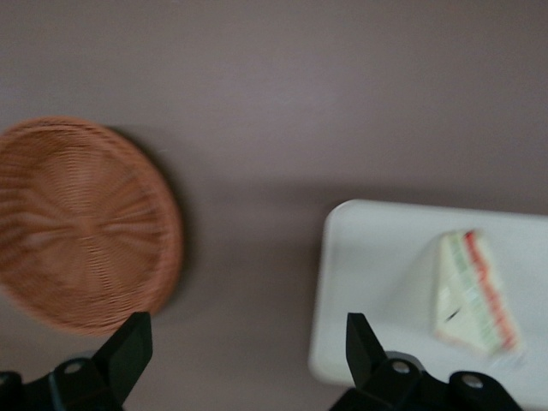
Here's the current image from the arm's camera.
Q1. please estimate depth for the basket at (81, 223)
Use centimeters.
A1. around 47.1 centimeters

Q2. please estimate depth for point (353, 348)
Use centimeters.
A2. around 13.4 centimeters

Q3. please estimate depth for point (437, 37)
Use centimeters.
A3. around 37.7 centimeters

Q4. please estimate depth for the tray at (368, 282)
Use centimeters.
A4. around 44.9 centimeters

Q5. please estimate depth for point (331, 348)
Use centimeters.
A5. around 47.7 centimeters

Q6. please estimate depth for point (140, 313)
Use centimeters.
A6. around 14.3 centimeters

